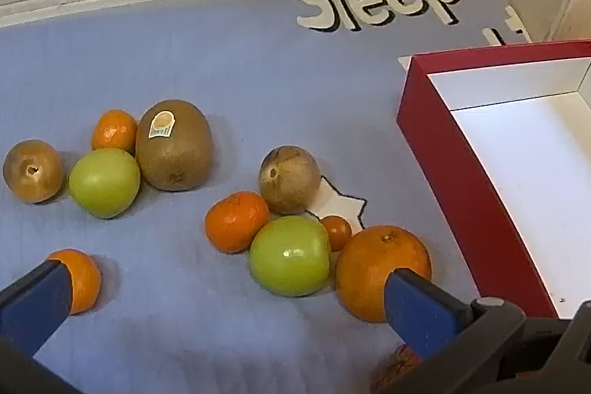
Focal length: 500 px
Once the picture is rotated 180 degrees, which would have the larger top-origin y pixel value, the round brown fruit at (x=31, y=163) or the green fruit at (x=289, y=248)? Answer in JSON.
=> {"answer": "the round brown fruit"}
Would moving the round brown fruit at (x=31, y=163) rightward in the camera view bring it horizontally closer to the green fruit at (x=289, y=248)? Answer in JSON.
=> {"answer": "yes"}
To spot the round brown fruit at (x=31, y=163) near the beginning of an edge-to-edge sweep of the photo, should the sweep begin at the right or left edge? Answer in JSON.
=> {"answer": "left"}
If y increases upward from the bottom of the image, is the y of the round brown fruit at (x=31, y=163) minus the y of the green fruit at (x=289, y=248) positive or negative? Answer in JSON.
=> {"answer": "positive"}
